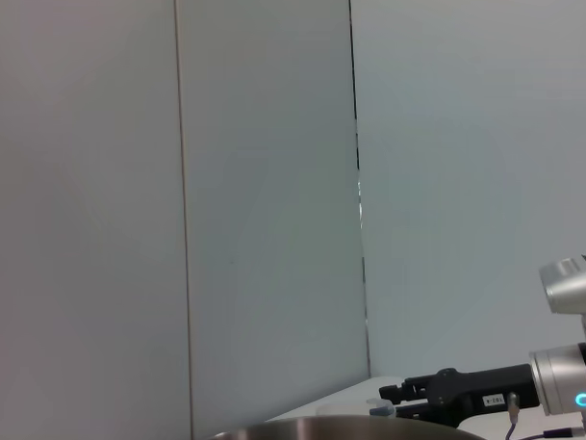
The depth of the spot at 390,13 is 98 cm.
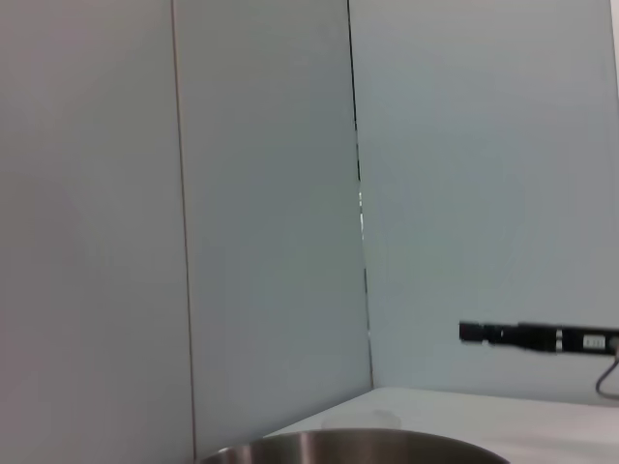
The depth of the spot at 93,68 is 61 cm.
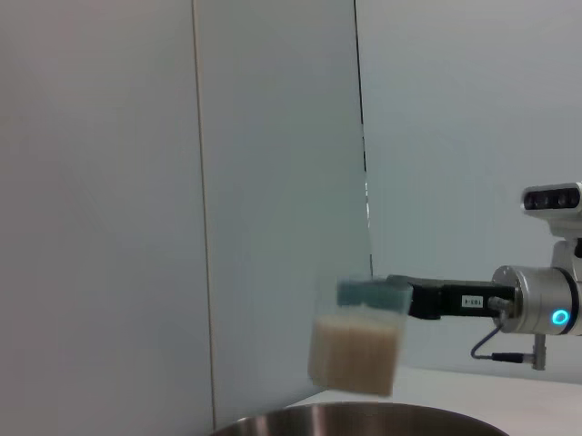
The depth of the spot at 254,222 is 77 cm.
